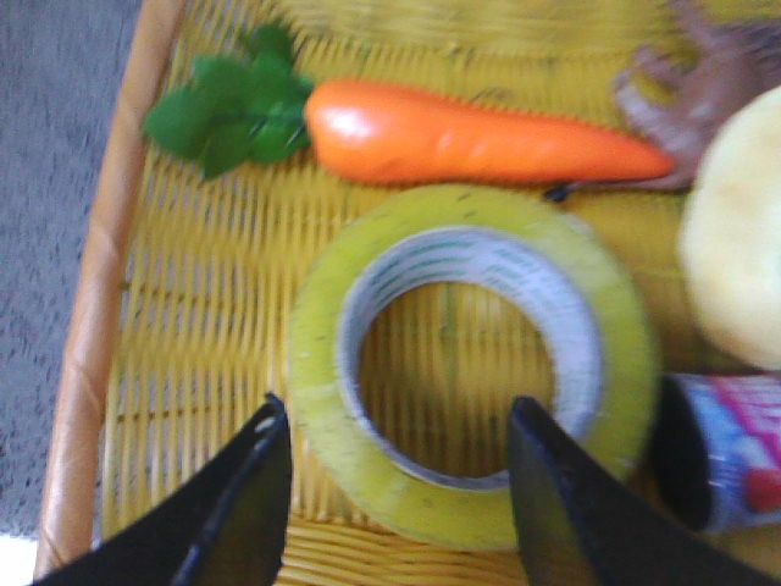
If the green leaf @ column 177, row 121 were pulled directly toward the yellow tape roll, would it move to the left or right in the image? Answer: right
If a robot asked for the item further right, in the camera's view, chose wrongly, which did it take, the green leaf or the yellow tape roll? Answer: the green leaf
